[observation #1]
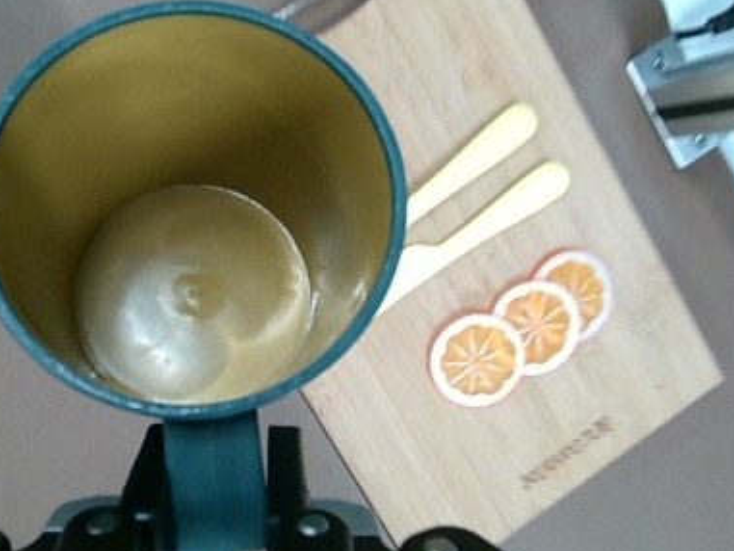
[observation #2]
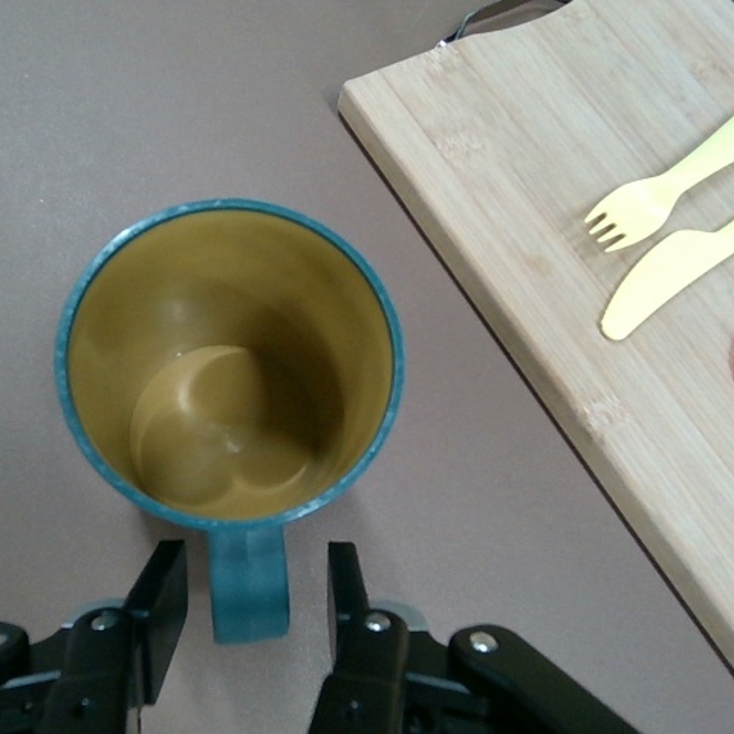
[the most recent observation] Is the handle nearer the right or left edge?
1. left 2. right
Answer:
1.
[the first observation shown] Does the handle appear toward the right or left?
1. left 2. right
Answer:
2.
